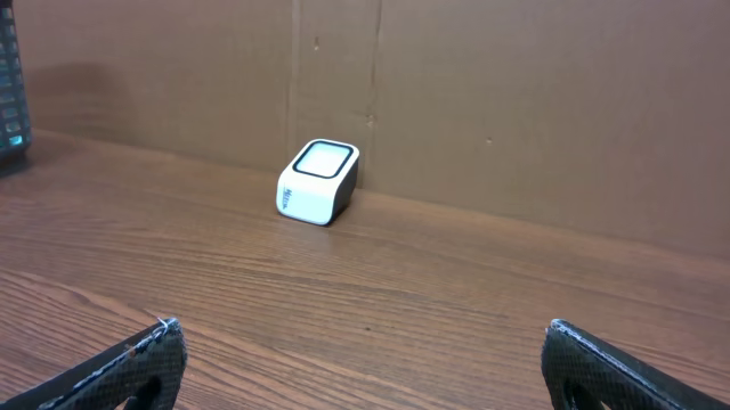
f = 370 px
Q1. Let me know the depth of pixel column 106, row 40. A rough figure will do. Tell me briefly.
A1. 70 centimeters.

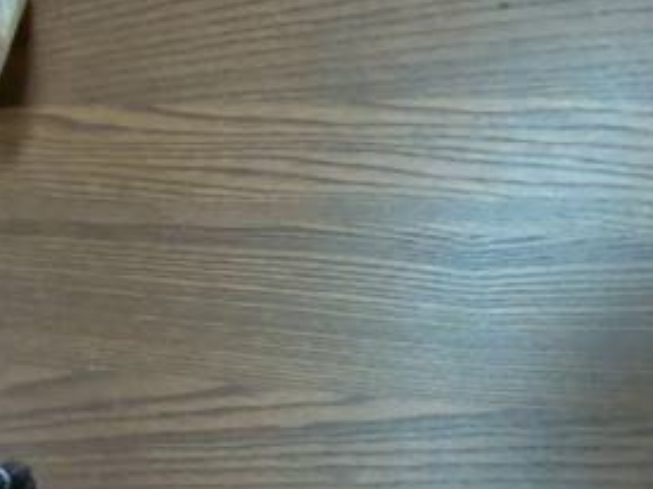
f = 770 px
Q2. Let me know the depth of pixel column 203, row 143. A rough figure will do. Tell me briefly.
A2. 46 centimeters.

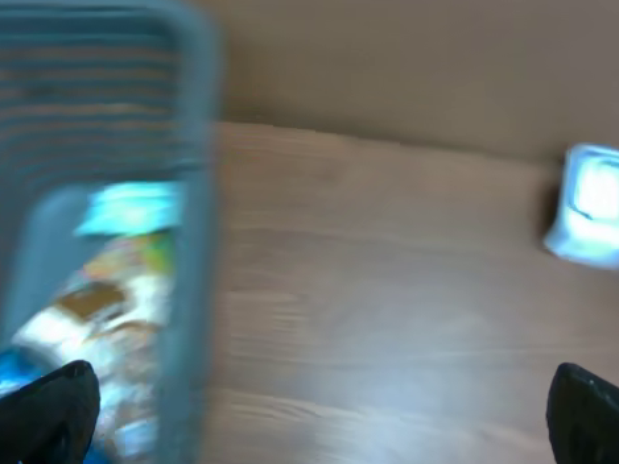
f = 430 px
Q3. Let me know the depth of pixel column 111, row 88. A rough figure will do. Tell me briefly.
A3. 42 centimeters.

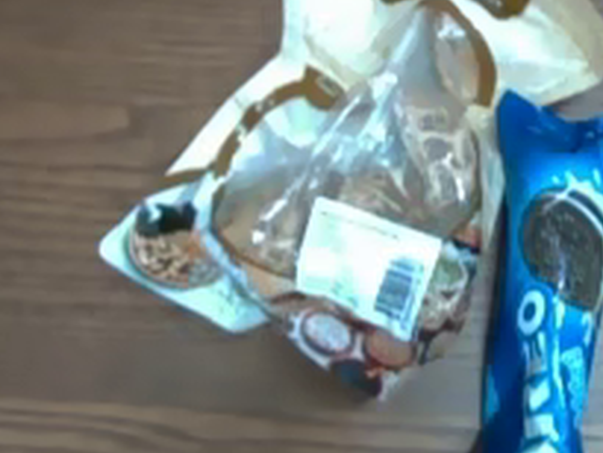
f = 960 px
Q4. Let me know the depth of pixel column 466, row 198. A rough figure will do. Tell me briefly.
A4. 37 centimeters.

